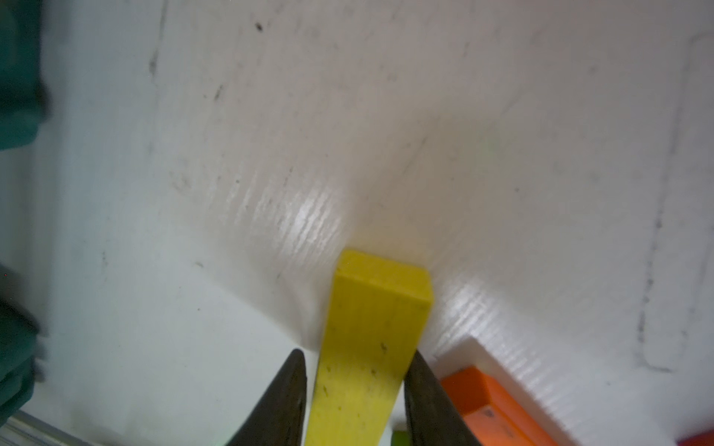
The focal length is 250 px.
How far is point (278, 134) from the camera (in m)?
0.070
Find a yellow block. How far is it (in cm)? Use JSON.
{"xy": [383, 296], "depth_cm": 6.9}
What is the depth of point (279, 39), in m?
0.061
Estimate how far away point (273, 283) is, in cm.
9.1
